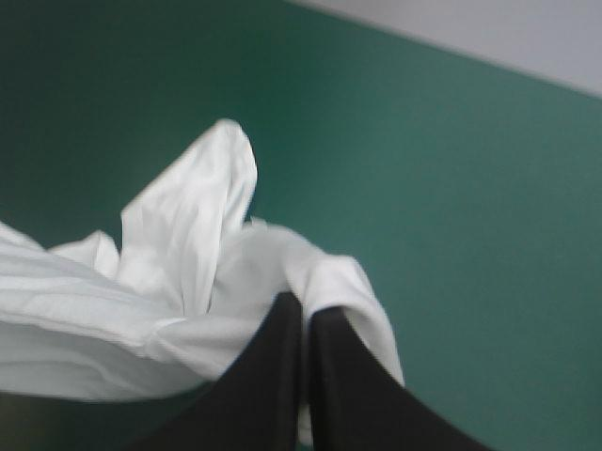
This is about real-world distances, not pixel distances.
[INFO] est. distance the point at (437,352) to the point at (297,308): 409 mm
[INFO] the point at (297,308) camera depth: 107 mm
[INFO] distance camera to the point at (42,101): 583 mm
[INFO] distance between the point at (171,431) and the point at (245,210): 464 mm
